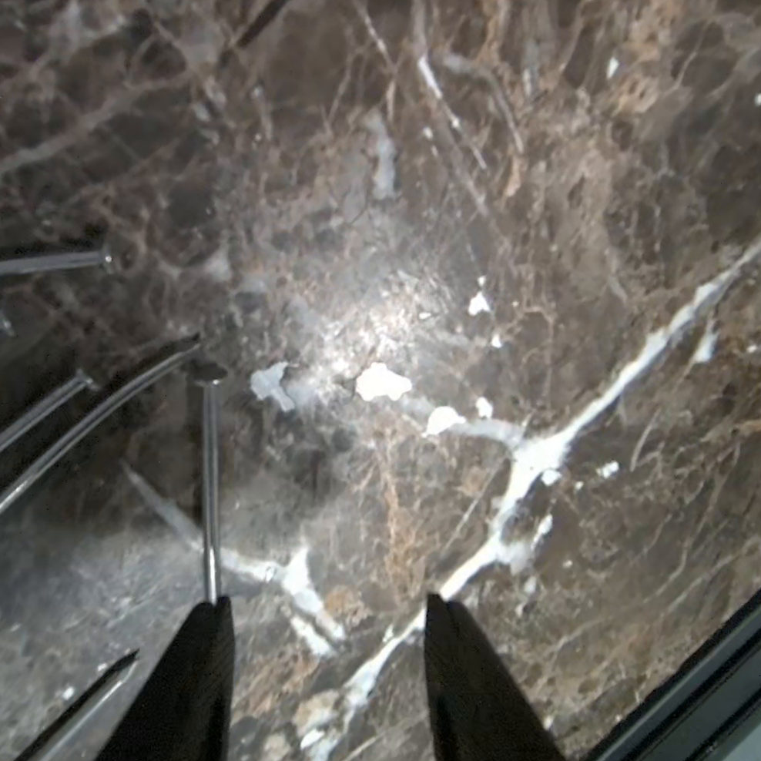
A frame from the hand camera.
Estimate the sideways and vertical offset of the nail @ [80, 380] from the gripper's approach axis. 4.5 cm to the left; 3.9 cm up.
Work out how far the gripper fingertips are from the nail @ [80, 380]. 6.2 cm.
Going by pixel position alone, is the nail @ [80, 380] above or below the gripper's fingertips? Above.
